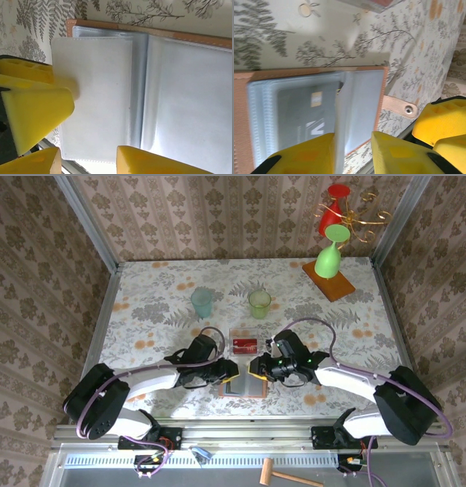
Q1. I need to know whether the leaf located at <93, 90> is less than 4 centimetres from the hand's fingertips. Answer yes or no.
A1. No

